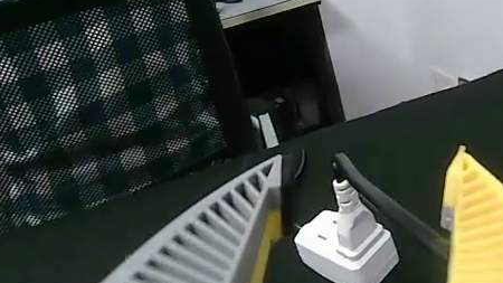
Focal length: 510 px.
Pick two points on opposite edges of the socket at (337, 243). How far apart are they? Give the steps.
Actual size ≈ 5.0 cm
Edges: (304, 225), (389, 271)
Size in the image = √((389 - 304)² + (271 - 225)²) = 97 px
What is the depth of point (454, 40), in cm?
144.9
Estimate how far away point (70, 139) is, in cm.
55.7
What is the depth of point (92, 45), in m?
0.524
